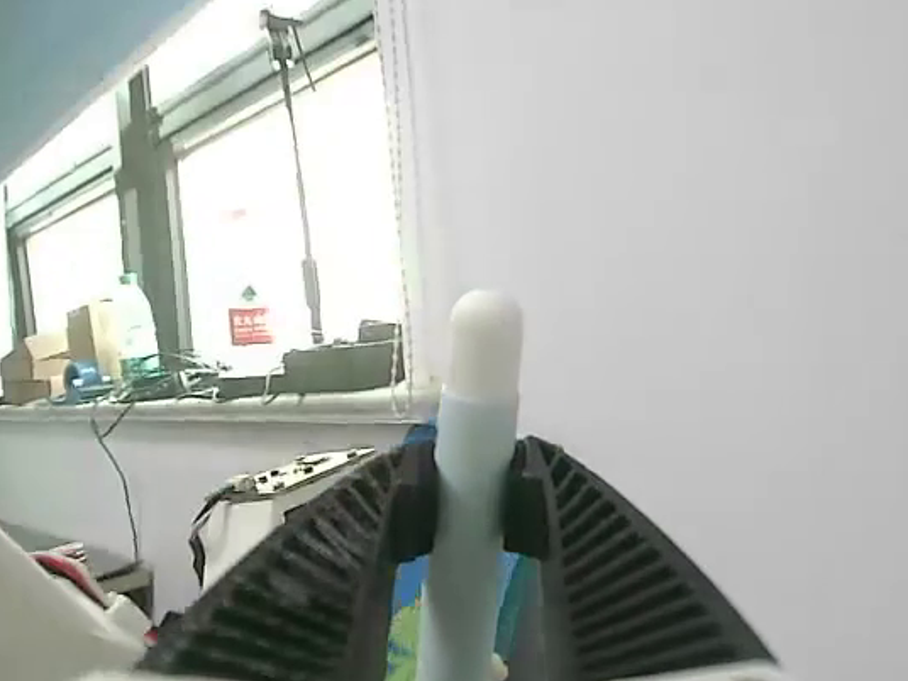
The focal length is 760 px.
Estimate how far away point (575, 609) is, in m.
0.090
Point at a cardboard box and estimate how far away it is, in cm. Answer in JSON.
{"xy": [41, 354], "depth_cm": 169.3}
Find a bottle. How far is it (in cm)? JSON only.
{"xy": [134, 326], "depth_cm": 148.2}
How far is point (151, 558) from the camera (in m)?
1.227
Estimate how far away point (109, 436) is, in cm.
136.0
